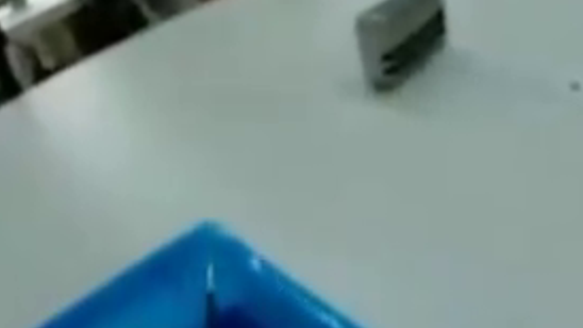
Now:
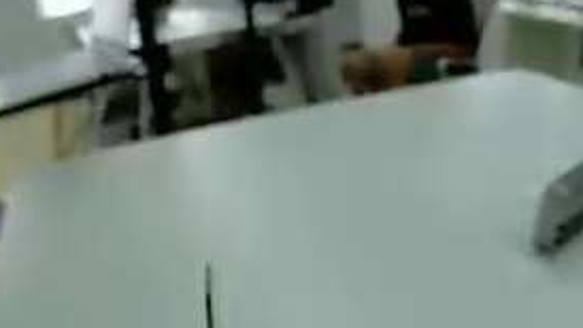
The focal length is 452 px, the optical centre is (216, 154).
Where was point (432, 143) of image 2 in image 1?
[262, 27]
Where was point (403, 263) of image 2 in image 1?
[221, 140]
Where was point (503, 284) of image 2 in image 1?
[334, 131]
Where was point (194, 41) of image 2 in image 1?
[50, 13]
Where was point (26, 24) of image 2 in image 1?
out of view
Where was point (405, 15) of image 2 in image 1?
out of view
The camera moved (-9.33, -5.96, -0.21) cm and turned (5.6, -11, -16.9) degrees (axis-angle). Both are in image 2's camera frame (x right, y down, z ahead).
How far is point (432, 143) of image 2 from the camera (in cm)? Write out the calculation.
Same point in image 1: (262, 27)
Lens distortion: too large to triangulate
Depth by eye ≈ 59.8 cm
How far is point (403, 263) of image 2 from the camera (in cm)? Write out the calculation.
Same point in image 1: (221, 140)
Lens distortion: too large to triangulate
Depth by eye ≈ 36.9 cm
